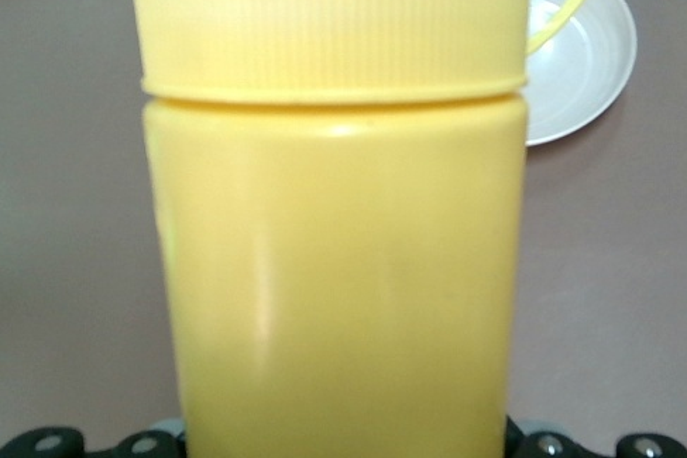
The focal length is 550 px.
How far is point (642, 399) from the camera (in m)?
0.337
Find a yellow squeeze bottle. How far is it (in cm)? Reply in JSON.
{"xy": [332, 35], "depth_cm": 6.5}
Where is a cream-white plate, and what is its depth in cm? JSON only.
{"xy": [580, 71], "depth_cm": 43.5}
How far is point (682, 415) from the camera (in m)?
0.331
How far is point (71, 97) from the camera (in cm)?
51.2
